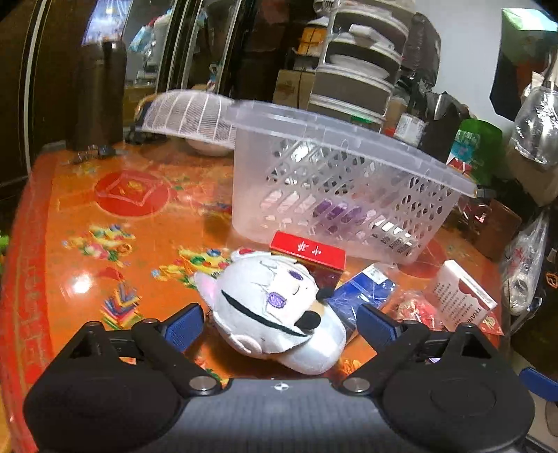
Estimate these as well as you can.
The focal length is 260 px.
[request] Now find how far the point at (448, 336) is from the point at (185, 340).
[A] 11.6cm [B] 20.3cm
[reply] [A] 11.6cm
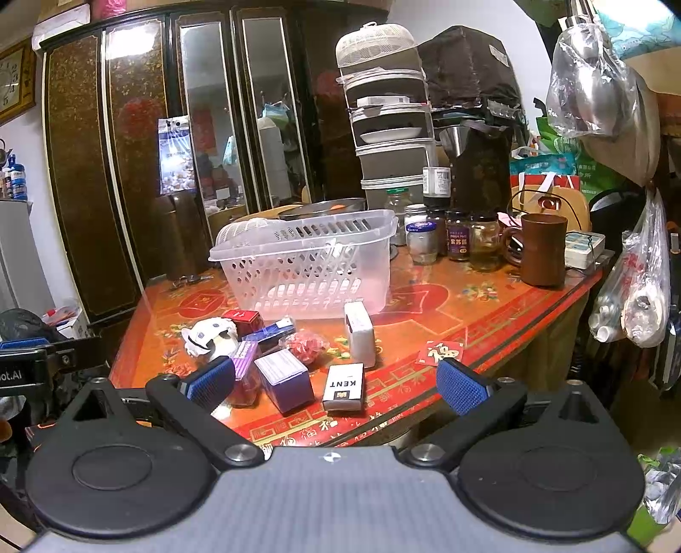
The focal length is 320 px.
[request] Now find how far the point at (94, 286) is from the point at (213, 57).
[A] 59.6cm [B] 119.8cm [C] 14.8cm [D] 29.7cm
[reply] [B] 119.8cm
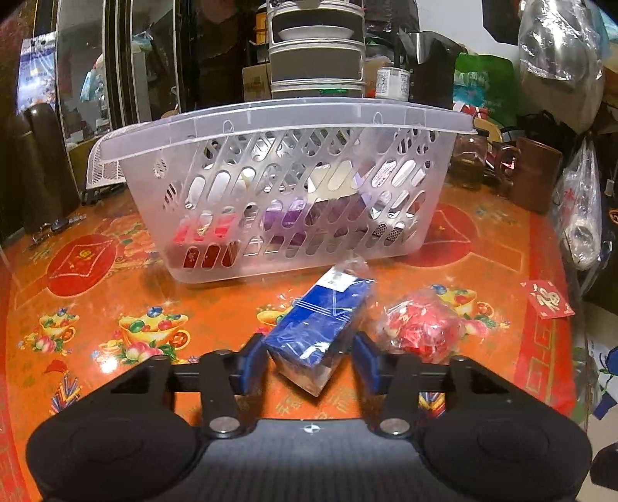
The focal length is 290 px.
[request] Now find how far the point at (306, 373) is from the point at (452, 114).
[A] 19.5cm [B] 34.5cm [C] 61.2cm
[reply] [A] 19.5cm
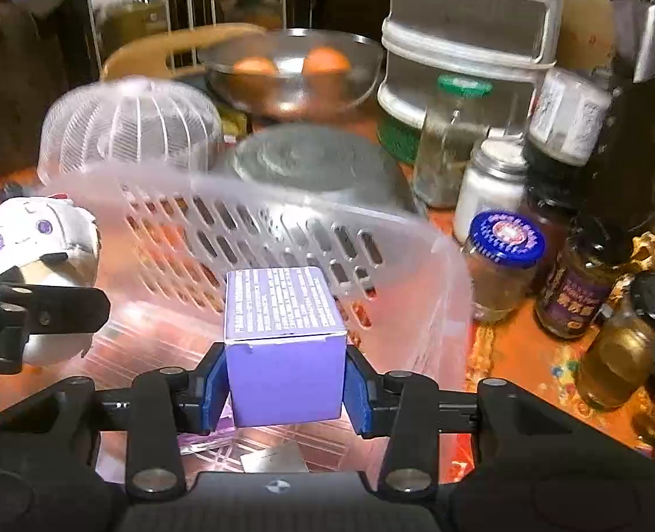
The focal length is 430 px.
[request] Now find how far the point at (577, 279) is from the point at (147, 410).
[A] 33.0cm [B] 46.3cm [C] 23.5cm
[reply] [A] 33.0cm
